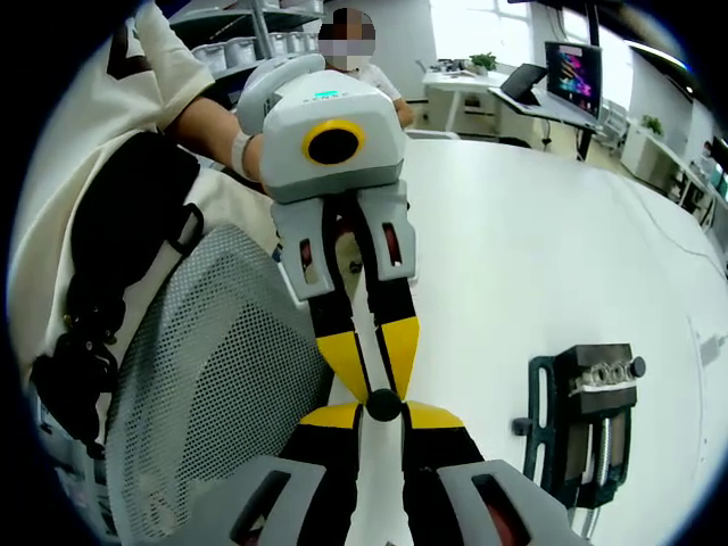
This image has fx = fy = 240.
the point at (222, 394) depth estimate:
6 inches
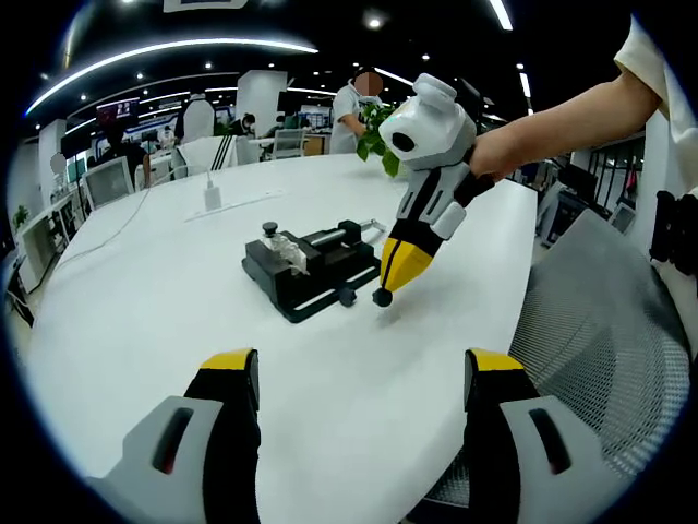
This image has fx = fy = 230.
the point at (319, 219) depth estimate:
17 inches
